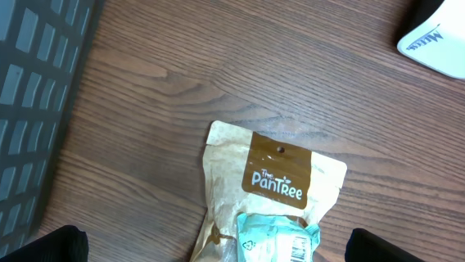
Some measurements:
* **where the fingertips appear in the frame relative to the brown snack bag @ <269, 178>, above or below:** below
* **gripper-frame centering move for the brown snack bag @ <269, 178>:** 5.7 centimetres to the right, then 6.8 centimetres down
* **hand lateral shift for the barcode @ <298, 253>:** 7.8 centimetres to the right
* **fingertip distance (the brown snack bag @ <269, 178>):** 17.3 centimetres
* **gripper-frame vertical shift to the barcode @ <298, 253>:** 11.6 centimetres down
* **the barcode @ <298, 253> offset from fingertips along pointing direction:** 10.0 centimetres
